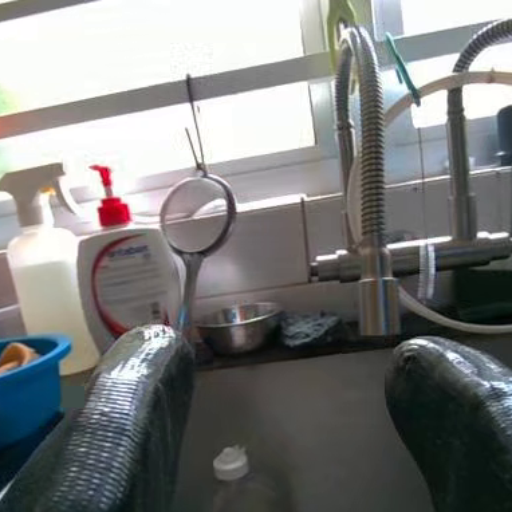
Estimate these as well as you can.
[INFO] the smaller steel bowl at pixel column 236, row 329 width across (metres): 0.074
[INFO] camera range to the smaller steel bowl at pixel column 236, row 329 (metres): 0.495
